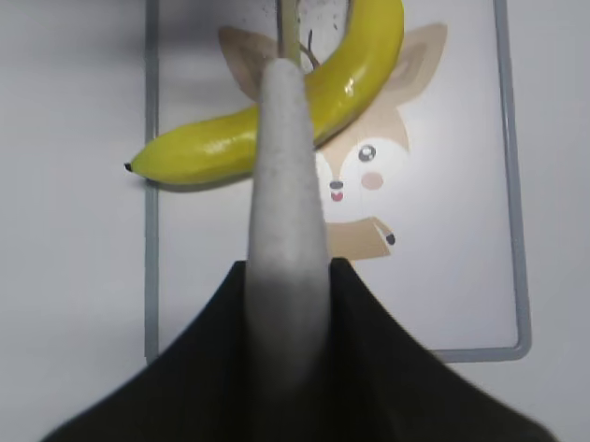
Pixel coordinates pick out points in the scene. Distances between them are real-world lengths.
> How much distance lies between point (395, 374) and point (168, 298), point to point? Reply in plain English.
About 8.6in apart.
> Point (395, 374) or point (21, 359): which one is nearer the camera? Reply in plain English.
Should be point (395, 374).
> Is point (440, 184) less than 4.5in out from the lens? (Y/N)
N
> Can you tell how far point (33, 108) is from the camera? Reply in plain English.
Somewhere near 11.0in.
